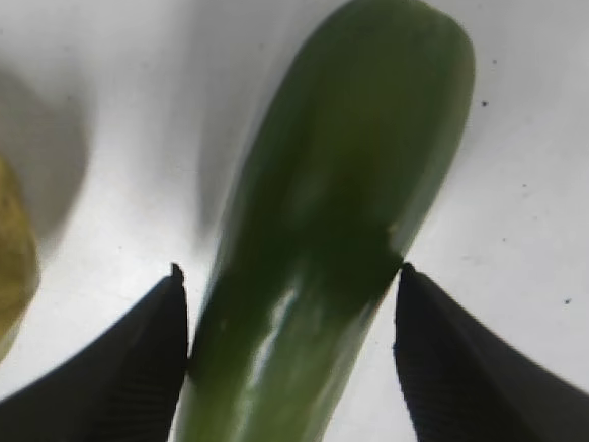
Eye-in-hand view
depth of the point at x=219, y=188 13.9 cm.
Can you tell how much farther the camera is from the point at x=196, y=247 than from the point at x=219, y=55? 2.7 cm.
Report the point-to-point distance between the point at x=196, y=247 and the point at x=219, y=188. 2.1 cm.
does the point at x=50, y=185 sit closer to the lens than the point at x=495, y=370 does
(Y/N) N.
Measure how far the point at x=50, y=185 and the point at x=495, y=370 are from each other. 11.7 cm.
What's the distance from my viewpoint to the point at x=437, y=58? 11.1 cm.
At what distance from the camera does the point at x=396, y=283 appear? 15.9 cm.
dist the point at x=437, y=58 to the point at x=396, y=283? 7.5 cm.
